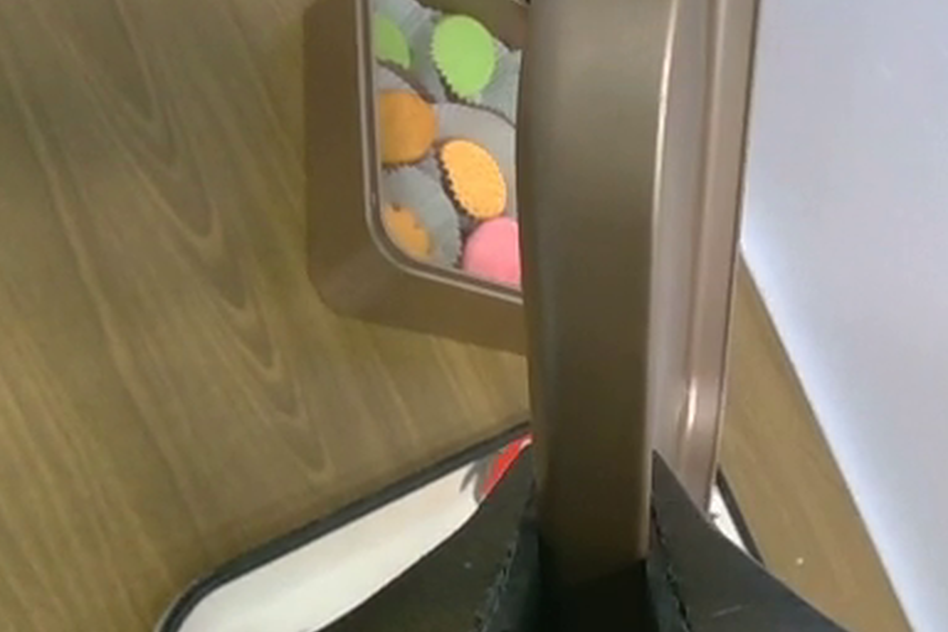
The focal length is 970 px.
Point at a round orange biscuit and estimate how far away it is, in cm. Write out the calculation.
Position in the image: (475, 178)
Edge pixels: (461, 139), (488, 218)
Span in pixels = √((488 − 461)² + (218 − 139)²) = 83 px
Physical span ≈ 4.3 cm
Depth = focal length × physical span ÷ span in pixels = 970 × 4.3 ÷ 83 = 50.3 cm
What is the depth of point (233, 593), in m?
0.365
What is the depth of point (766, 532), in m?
0.649
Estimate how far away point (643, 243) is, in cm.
8.7
